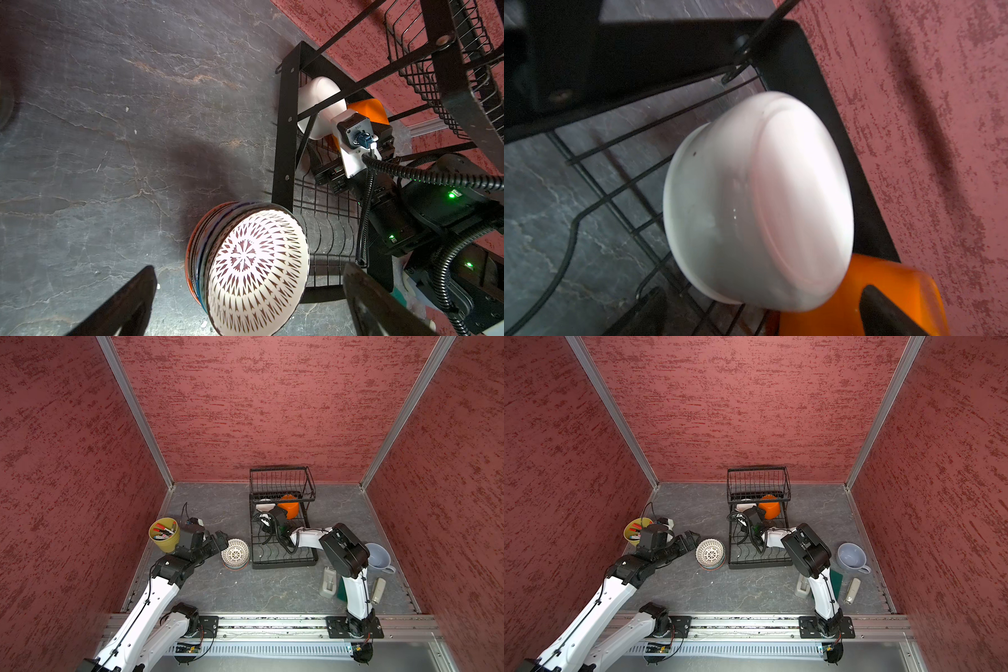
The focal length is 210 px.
Must the end effector translate rightward to align with the orange bowl seen at (829,329)?
Answer:
yes
up or down in the picture so the gripper points at the orange bowl seen at (829,329)
Answer:
down
If I'm looking through this camera, how far away is the orange bowl seen at (829,329)? Round it.
Answer:
approximately 12 cm
